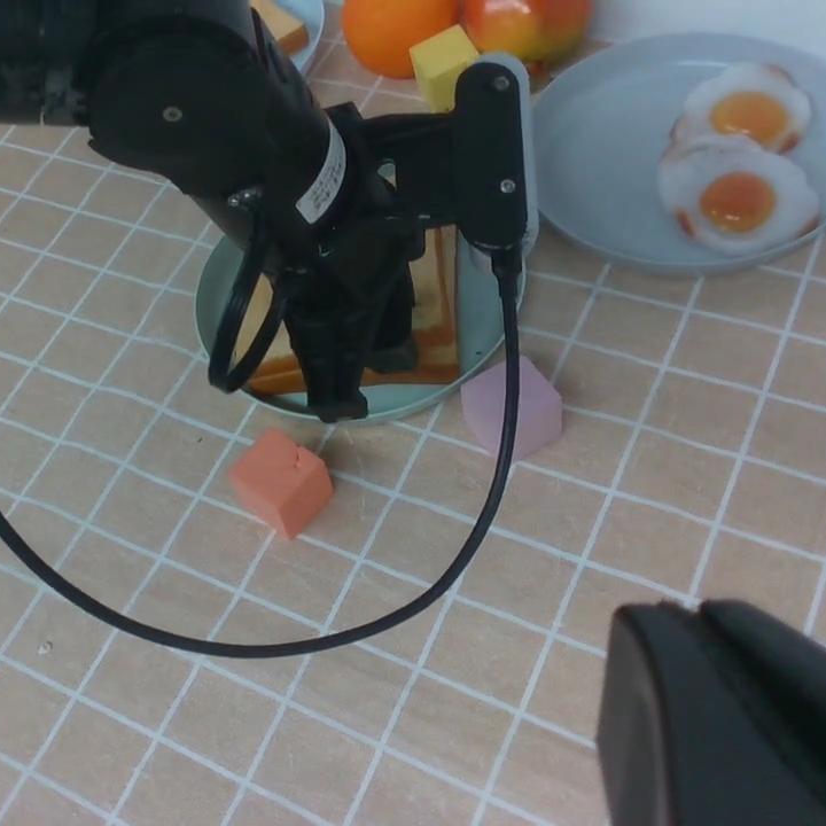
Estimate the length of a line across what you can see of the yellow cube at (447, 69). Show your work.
Actual span ≈ 4.0 cm
Endpoints: (419, 84), (478, 55)
Apparent span = √((478 − 419)² + (84 − 55)²) = 66 px
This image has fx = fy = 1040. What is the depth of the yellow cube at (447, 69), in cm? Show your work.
Distance = focal length × actual span / apparent span = 1040 × 4.0 / 66 = 63.0 cm
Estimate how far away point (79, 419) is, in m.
0.602
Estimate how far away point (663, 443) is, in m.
0.514
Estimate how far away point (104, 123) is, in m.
0.319
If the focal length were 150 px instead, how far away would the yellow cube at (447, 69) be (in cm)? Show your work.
Distance = focal length × actual span / apparent span = 150 × 4.0 / 66 = 9.1 cm
